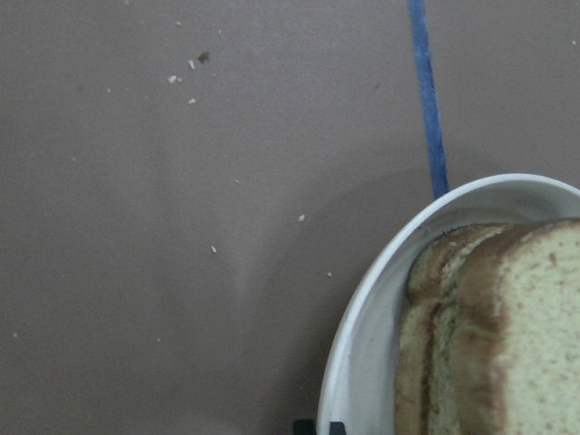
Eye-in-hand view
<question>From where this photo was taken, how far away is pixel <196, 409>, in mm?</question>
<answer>Roughly 163 mm from the viewpoint.</answer>
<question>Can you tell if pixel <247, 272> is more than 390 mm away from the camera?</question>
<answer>no</answer>
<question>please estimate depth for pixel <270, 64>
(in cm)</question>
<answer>18.7 cm.</answer>
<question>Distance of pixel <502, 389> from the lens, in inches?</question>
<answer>Estimated at 5.0 in.</answer>
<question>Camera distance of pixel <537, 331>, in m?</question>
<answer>Close to 0.133 m.</answer>
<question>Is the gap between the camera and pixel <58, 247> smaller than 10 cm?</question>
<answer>no</answer>
